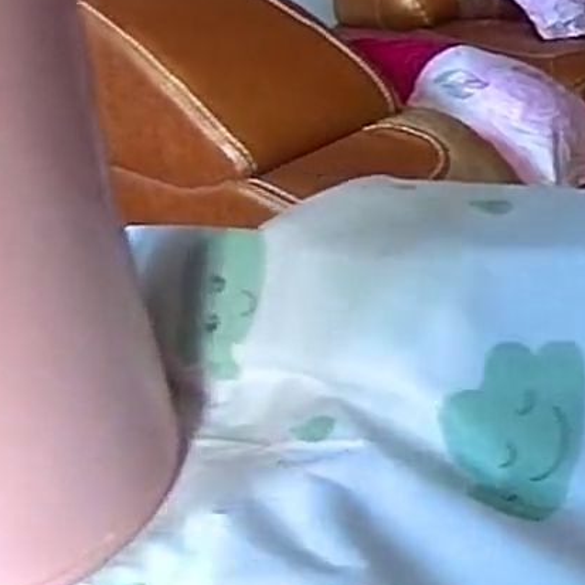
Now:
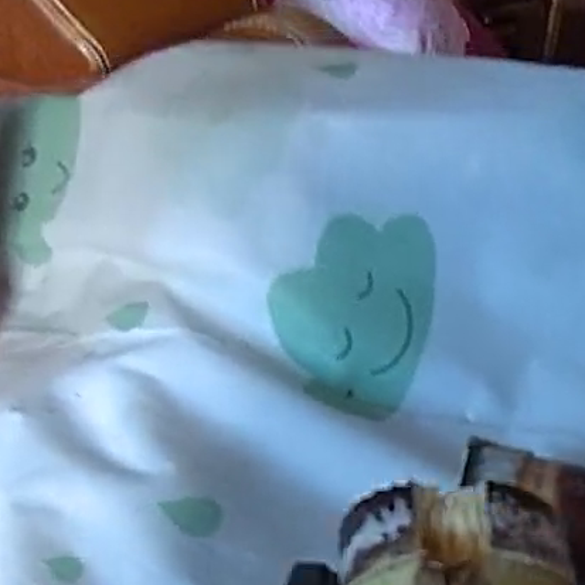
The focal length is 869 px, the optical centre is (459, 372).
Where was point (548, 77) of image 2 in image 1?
out of view
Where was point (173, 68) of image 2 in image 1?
[345, 207]
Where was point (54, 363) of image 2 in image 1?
[250, 469]
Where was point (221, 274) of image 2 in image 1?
[398, 393]
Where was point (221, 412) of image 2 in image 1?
[404, 516]
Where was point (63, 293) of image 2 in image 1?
[253, 407]
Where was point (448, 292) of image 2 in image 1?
out of view
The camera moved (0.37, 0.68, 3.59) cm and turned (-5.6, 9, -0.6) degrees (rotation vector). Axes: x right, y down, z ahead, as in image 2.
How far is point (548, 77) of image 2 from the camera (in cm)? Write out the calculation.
Match in image 1: out of view, so can't triangulate
Depth by eye ~ 25.7 cm
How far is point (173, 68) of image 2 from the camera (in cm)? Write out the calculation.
Match in image 1: (345, 207)
Lens distortion: too large to triangulate
Depth by eye ~ 24.9 cm
